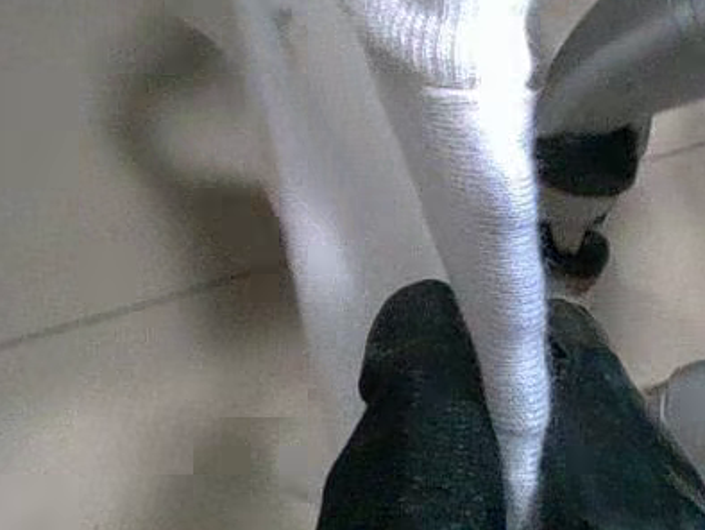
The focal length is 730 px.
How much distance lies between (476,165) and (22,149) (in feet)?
3.180

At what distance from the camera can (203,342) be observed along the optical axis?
867mm

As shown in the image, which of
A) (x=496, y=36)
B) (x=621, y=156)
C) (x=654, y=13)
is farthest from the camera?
(x=621, y=156)

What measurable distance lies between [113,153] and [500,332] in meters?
0.923

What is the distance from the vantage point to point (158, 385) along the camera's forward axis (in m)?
0.855

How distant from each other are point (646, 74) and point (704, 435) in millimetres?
229

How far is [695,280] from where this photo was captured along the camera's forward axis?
0.884 m

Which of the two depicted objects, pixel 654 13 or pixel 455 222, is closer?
pixel 455 222

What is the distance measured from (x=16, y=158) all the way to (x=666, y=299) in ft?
2.695

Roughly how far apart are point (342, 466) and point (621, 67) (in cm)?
42.6

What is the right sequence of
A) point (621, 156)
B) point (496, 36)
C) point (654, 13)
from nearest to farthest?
1. point (496, 36)
2. point (654, 13)
3. point (621, 156)

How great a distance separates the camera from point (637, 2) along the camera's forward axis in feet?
1.332

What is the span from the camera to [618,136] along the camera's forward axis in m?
0.517

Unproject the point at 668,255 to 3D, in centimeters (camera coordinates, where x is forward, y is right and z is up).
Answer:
(89.3, 40.4, 1.2)

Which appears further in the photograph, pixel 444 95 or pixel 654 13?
pixel 654 13

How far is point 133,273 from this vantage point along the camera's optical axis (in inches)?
34.88

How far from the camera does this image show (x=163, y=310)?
2.869ft

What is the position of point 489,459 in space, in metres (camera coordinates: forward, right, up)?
(0.062, 0.012, -0.017)

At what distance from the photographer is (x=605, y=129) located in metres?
0.514

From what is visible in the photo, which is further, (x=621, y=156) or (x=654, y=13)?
(x=621, y=156)

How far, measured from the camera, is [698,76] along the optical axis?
398 millimetres

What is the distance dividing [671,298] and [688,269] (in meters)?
0.044

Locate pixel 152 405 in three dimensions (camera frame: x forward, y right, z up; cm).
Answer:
(84.9, -22.6, -16.1)
